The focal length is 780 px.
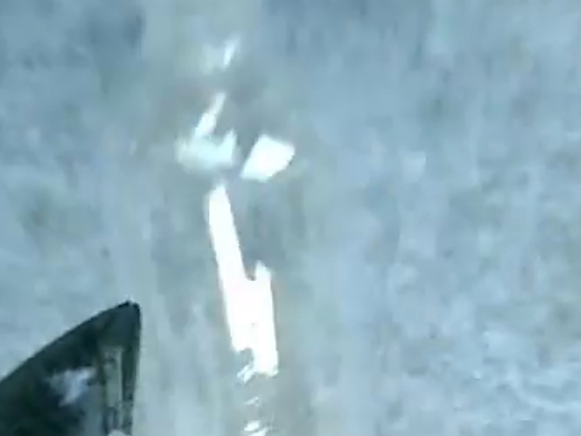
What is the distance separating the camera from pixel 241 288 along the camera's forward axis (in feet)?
0.53

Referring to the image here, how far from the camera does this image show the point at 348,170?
14.8cm

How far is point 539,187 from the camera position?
152 millimetres

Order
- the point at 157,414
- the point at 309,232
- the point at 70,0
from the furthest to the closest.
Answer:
1. the point at 157,414
2. the point at 309,232
3. the point at 70,0

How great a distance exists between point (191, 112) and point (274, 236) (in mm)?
30

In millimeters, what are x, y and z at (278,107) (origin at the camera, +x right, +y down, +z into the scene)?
(-2, -20, 142)

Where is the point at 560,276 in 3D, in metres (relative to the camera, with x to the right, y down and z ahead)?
(0.053, 0.011, 0.161)

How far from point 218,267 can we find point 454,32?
0.208ft

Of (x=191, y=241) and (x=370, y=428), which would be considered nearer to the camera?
(x=191, y=241)

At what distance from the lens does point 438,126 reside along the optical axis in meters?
0.14

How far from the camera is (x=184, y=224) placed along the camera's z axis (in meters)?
0.15

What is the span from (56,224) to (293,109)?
52mm

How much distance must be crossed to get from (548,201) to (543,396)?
0.05m

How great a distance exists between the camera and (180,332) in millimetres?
165

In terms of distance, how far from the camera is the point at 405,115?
0.14 meters

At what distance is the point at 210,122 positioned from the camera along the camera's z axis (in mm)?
143

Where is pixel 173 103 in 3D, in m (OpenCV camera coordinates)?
(-0.021, -0.021, 0.141)

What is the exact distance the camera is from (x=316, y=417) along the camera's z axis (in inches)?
6.97

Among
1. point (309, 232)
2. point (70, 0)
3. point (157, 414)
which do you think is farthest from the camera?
point (157, 414)

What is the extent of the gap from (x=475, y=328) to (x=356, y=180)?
0.04 meters

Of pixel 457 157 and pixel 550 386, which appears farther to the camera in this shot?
pixel 550 386

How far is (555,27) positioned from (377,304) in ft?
0.21

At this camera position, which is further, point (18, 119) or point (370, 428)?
point (370, 428)
